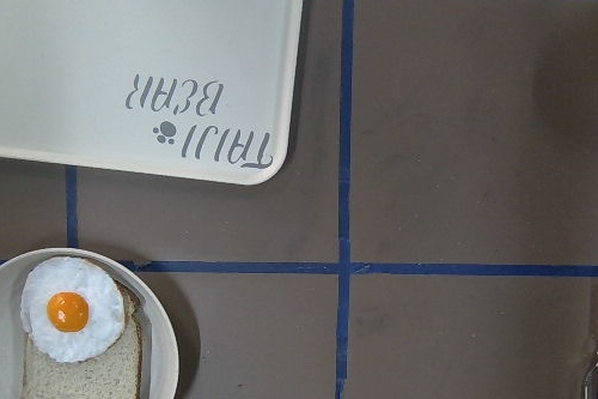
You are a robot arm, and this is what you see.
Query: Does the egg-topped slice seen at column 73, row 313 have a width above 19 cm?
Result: nope
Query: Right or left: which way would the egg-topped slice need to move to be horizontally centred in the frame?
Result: right
